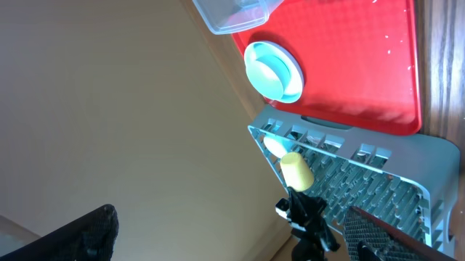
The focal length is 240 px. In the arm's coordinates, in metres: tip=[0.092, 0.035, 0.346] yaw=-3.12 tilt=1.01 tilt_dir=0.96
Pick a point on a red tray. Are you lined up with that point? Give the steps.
Red tray: at (347, 37)
Going straight down, the gripper lands: above the picture
Offset right in the picture ~ -0.061 m
Offset up in the picture ~ -0.209 m
Picture right, in the arm's axes = (cos(yaw), sin(yaw)) = (cos(-3.12), sin(-3.12)) = (-1.000, -0.022)
Picture up, in the arm's axes = (-sin(yaw), cos(yaw)) = (0.022, -1.000)
Move = offset right * picture right + offset up * picture up = -0.061 * (-1.000, -0.022) + (-0.209) * (0.022, -1.000) = (0.056, 0.210) m
Target = tip + move = (0.092, 0.035) + (0.056, 0.210) = (0.148, 0.245) m
Distance to move = sqrt(0.056**2 + 0.210**2) = 0.217 m
Lined up (within 0.02 m)? 0.217 >= 0.02, so no
